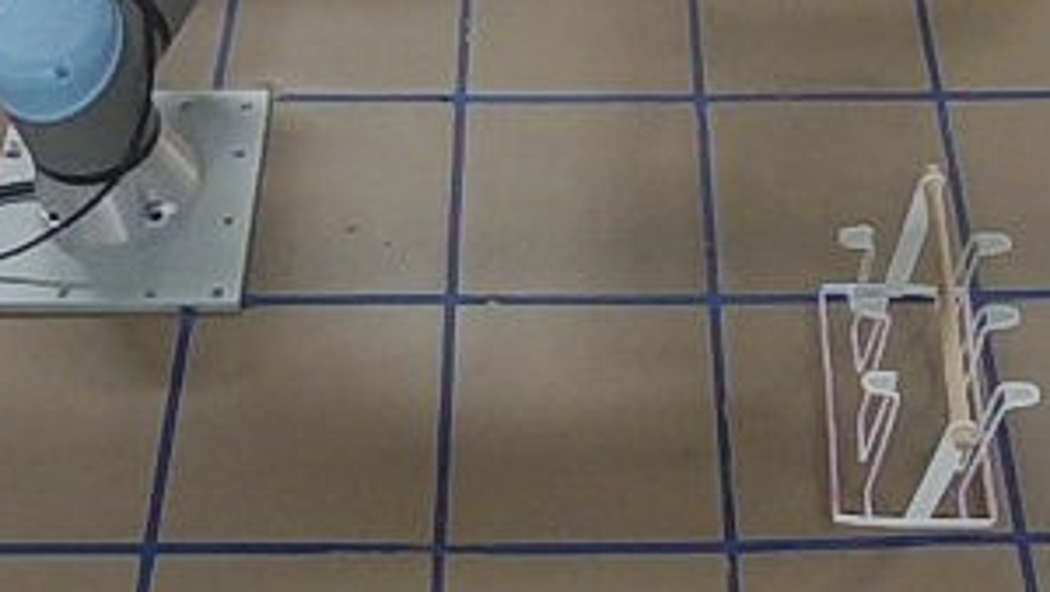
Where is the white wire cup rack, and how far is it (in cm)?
(911, 408), 111.8 cm
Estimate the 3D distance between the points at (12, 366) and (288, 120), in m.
0.355
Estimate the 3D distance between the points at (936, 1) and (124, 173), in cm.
83.8
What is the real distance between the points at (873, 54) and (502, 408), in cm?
55.1
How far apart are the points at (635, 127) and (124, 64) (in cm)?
48.5
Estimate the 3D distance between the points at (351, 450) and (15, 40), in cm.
42.4
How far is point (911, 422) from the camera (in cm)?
111.6
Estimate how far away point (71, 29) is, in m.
1.028
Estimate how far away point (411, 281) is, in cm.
119.1
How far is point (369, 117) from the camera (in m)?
1.291
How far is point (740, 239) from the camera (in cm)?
121.4
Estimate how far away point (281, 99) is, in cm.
129.8
